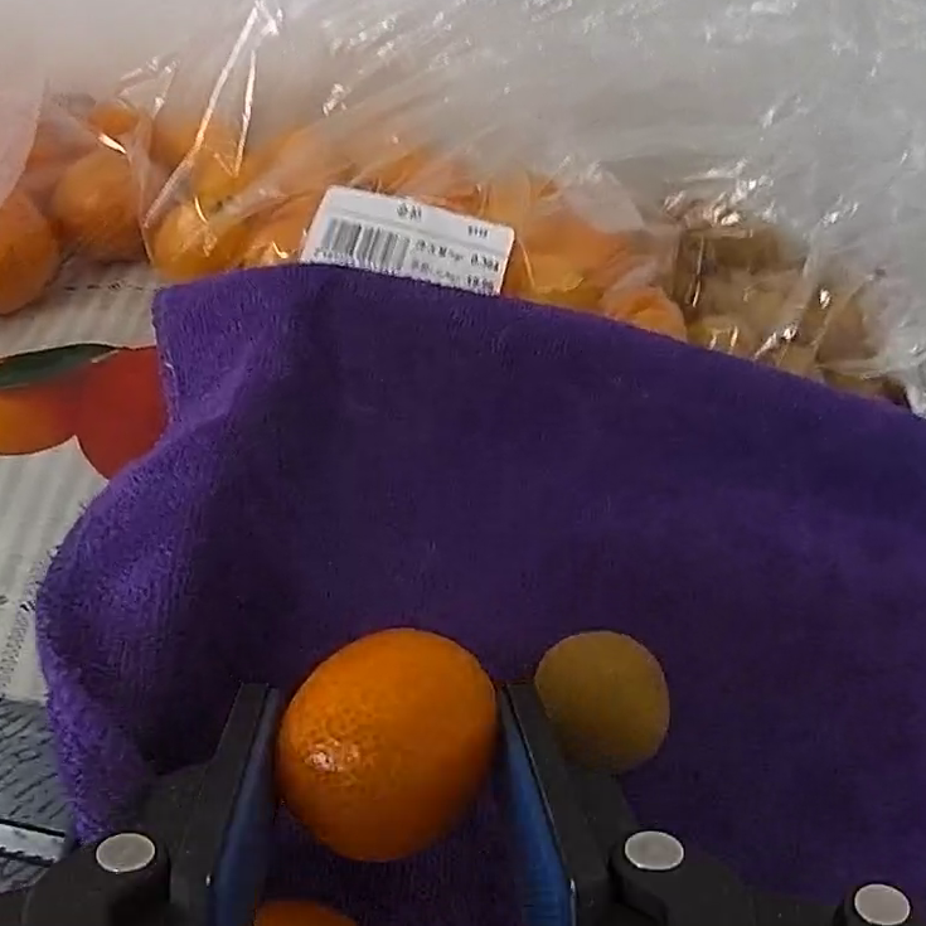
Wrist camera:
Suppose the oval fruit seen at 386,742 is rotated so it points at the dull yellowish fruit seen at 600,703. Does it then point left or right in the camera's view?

right

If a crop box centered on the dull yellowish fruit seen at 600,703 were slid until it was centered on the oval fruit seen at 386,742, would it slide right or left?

left

